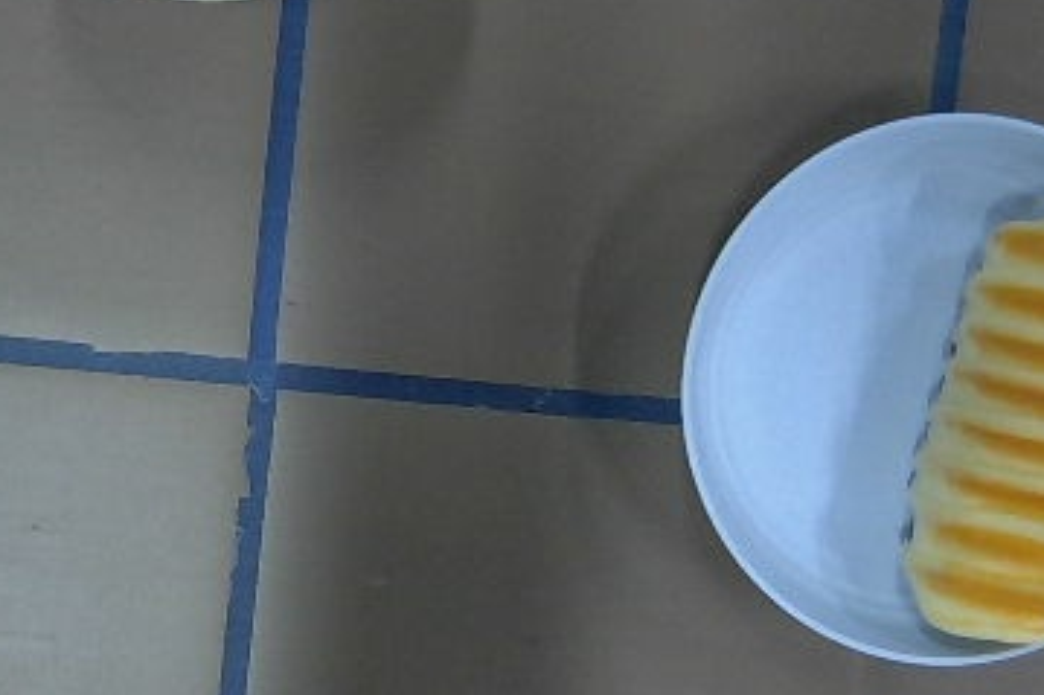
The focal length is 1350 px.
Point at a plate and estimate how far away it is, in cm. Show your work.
Pixel: (821, 327)
Endpoints: (952, 114), (952, 664)
Size in pixels = 664 - 114 = 550 px
Actual size ≈ 19.9 cm
Distance from the camera = focal length · actual size / size in pixels = 1350 · 19.9 / 550 = 48.8 cm
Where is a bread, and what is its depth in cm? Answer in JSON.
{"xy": [1010, 487], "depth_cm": 46.5}
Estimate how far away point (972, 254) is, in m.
0.504
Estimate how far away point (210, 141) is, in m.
0.494
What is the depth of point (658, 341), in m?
0.504
